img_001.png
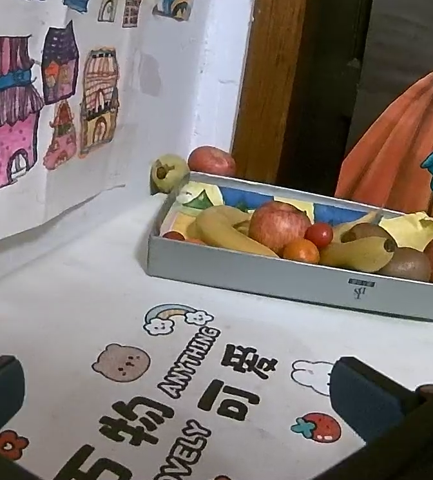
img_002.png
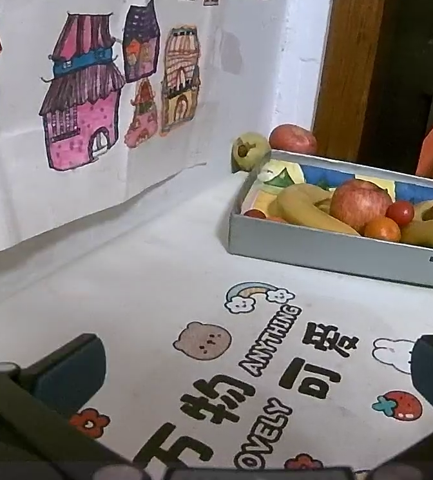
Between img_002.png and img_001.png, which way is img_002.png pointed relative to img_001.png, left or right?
Left.

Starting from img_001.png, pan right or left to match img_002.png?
Left.

